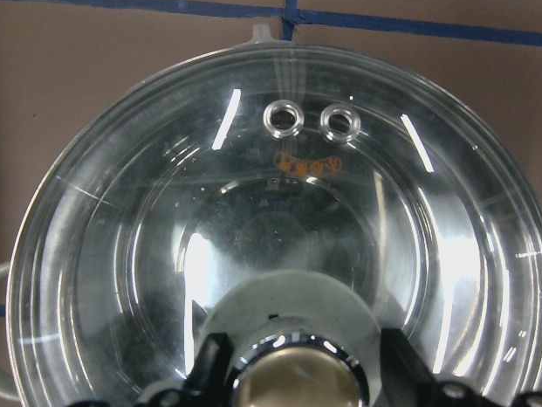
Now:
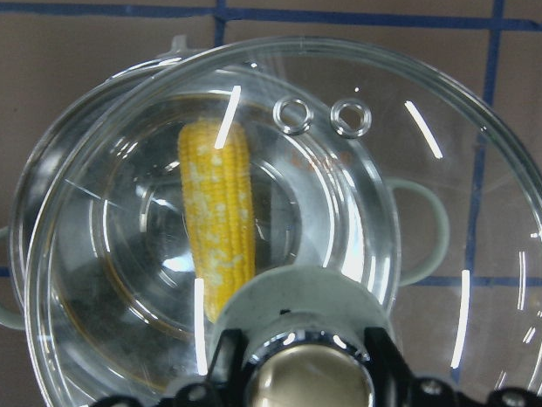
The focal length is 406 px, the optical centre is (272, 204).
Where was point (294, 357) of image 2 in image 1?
moved
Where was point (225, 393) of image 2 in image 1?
on the gripper
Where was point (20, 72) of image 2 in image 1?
[46, 71]
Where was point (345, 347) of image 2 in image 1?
moved
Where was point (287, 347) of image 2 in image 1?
moved
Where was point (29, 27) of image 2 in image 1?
[62, 19]
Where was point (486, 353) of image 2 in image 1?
out of view
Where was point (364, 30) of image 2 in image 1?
[455, 43]
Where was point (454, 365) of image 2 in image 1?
out of view
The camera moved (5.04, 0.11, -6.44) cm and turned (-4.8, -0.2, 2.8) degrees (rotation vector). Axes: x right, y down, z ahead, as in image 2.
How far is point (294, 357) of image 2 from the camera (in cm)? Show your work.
Match in image 1: it moved, so can't triangulate
Depth by eye ≈ 12.2 cm
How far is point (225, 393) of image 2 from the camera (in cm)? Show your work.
Match in image 1: it moves with the camera, so can't triangulate
Depth by eye ≈ 11.8 cm
